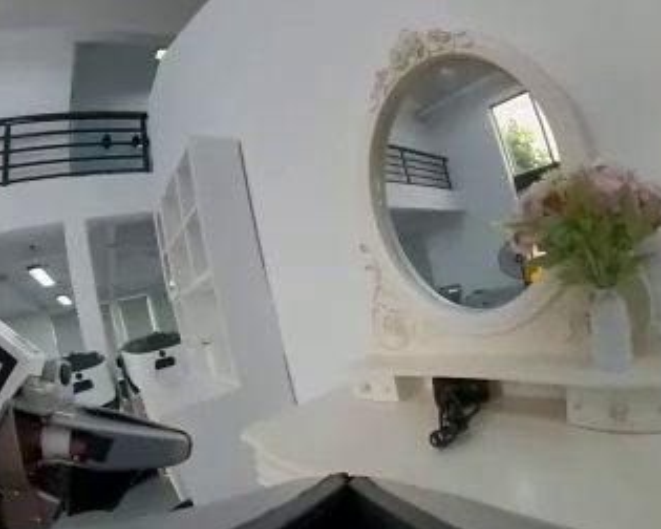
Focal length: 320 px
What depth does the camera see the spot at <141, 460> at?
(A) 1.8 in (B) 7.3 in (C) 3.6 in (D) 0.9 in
B

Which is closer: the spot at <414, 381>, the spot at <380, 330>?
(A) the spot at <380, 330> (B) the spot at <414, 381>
B

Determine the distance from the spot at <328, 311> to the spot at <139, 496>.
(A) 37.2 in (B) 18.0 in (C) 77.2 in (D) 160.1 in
C

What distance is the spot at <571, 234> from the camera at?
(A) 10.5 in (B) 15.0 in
B

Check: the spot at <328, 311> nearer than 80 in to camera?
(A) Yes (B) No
A

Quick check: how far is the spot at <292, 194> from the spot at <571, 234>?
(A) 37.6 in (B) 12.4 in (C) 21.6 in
A

